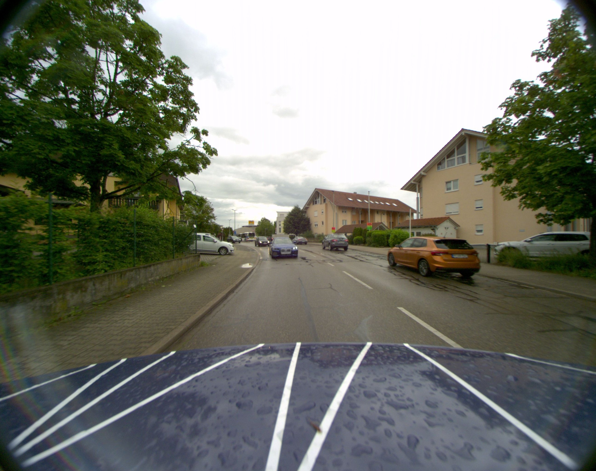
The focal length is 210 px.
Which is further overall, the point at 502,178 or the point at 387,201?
the point at 387,201

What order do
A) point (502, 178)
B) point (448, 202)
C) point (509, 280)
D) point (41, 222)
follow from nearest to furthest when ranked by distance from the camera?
point (41, 222) → point (509, 280) → point (502, 178) → point (448, 202)

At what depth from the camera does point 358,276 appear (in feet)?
27.4

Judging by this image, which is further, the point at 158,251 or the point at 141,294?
the point at 158,251

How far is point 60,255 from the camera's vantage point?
4009 millimetres

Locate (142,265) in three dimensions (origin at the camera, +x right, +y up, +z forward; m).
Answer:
(-4.82, -0.85, 6.43)

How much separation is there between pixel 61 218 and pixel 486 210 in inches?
1215

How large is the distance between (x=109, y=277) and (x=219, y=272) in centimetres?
442

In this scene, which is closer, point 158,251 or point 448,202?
point 158,251

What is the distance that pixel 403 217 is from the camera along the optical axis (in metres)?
59.1

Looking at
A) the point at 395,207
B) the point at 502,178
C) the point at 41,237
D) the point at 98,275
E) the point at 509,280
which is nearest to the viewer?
the point at 41,237

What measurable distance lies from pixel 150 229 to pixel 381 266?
10.4 meters

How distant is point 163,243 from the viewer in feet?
26.1

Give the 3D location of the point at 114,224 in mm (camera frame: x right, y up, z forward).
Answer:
(-4771, 354, 5394)

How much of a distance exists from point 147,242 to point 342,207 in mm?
43152

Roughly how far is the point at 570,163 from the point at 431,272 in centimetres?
480

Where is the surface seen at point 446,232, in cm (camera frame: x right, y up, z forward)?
(1621, 55, 2296)

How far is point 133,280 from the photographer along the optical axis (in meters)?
5.51

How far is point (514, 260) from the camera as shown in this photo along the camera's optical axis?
346 inches

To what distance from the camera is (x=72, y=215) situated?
13.9 feet

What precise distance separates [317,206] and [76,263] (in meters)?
49.2

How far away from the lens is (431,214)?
2727cm

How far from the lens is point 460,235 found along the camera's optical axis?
2450cm
